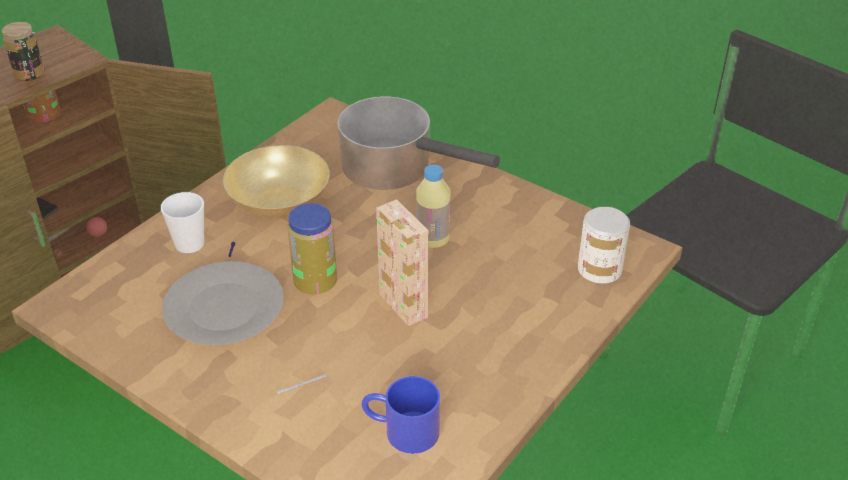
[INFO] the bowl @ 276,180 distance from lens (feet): 6
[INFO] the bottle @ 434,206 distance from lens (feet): 6
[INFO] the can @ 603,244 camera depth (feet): 5
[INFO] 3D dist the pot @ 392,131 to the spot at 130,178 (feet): 4
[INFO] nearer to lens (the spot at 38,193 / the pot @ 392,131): pot @ 392,131
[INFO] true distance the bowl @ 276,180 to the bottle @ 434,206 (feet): 1
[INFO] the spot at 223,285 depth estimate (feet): 6
